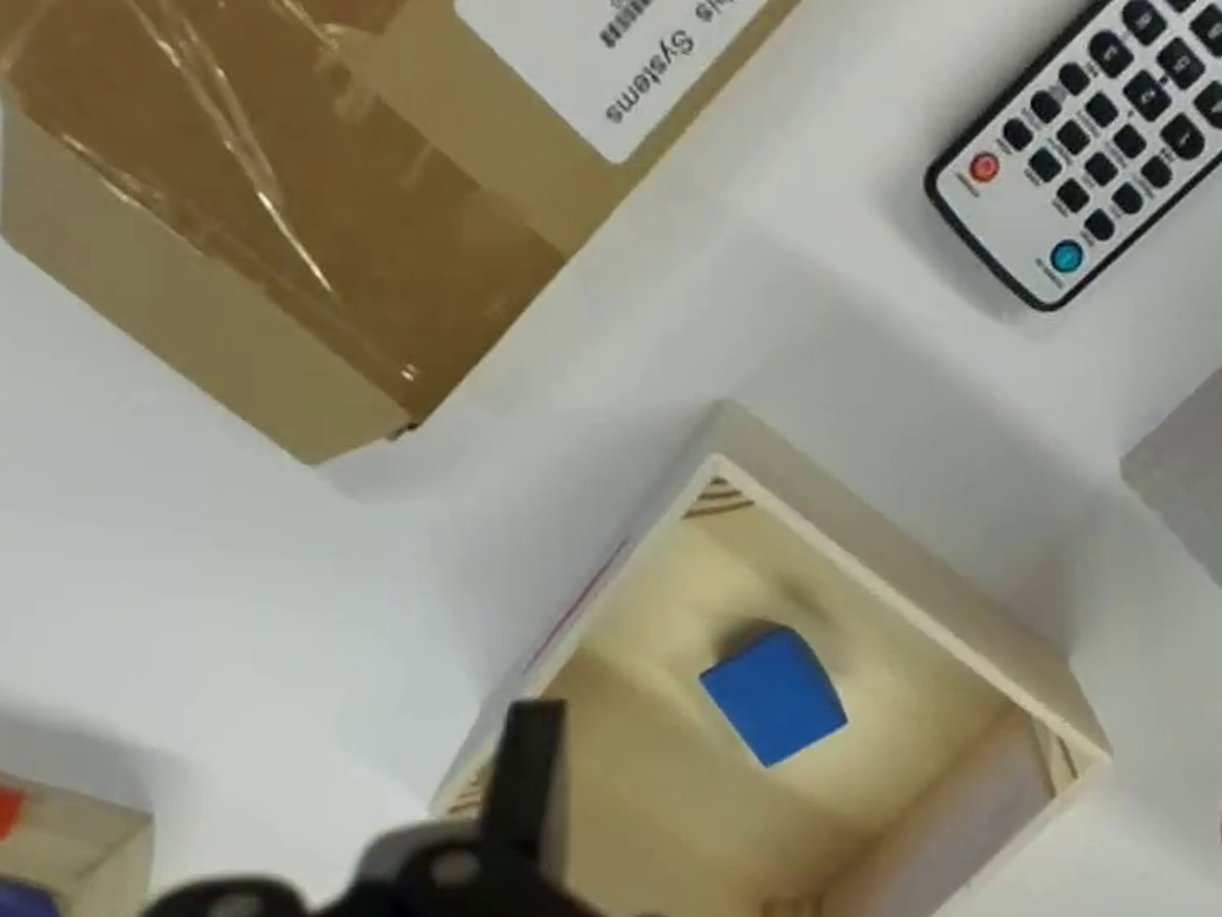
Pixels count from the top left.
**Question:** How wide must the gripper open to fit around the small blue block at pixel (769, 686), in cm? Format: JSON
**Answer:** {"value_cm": 3}

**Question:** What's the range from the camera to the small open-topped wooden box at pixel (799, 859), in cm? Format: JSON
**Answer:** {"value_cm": 41}

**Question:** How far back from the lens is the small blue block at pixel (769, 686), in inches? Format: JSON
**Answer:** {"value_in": 15}

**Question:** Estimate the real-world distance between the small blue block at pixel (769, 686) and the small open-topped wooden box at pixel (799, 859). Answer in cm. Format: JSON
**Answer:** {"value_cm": 7}

